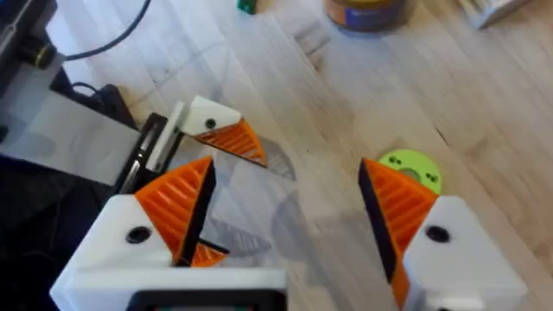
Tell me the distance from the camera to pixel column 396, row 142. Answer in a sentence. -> From the viewpoint of this photo, pixel column 396, row 142 is 44.3 centimeters away.
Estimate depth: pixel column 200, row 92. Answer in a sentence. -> The camera is separated from pixel column 200, row 92 by 50.8 centimeters.
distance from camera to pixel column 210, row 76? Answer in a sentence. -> Pixel column 210, row 76 lies at roughly 50.8 centimeters from the camera.
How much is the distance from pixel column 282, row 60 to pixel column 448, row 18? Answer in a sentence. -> Taking depth into account, pixel column 282, row 60 and pixel column 448, row 18 are 24.7 centimeters apart.
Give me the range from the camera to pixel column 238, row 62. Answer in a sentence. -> The camera's distance to pixel column 238, row 62 comes out to 50.3 centimeters.
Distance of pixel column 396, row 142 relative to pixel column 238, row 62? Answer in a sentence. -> The distance from pixel column 238, row 62 to pixel column 396, row 142 is 27.0 centimeters.
